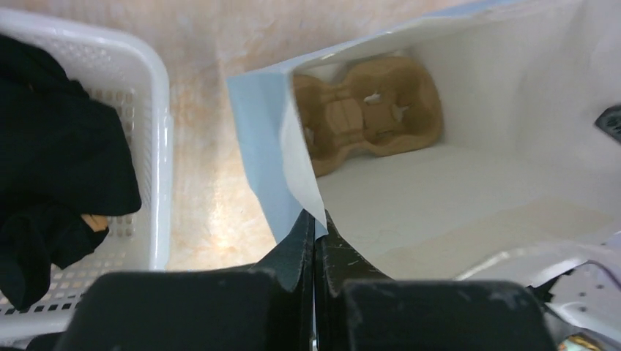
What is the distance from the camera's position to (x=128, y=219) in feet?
1.22

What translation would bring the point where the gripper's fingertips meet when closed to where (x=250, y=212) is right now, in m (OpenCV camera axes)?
(-0.088, 0.030, 0.276)

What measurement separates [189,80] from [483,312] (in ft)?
1.29

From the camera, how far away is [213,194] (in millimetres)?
404

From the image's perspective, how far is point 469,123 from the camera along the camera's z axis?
28.4cm

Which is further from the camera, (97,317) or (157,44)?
(157,44)

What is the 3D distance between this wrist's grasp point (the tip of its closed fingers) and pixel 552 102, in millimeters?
190

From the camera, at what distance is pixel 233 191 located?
0.41 meters

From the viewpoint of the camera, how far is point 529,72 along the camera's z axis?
0.23m

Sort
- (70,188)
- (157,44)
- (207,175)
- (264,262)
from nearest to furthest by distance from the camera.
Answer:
(264,262) → (70,188) → (157,44) → (207,175)

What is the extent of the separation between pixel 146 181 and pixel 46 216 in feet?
0.29

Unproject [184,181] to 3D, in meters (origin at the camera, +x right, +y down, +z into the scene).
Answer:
(-0.162, 0.008, 0.390)

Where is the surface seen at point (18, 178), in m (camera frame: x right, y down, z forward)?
(-0.243, 0.003, 0.255)

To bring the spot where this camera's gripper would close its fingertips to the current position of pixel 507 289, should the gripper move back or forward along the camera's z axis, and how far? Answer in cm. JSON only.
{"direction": "back", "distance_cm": 11.7}

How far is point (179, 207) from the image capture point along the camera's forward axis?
1.293 feet

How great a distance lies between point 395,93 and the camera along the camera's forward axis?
341 millimetres

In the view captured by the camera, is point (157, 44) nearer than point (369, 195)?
No

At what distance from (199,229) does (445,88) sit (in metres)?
0.33

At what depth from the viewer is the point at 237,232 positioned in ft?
1.40

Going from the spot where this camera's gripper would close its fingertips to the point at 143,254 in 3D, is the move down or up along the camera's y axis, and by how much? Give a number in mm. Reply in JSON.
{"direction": "down", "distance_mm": 75}

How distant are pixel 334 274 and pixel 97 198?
33.1cm

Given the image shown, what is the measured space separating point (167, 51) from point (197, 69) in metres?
0.04

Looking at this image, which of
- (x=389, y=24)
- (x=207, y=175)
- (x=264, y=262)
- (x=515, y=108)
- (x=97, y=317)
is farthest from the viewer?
(x=389, y=24)

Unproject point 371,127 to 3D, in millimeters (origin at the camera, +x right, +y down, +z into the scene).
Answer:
(60, -52, 342)

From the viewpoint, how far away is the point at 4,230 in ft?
0.84

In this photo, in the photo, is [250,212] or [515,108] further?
[250,212]

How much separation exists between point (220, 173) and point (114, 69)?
0.521ft
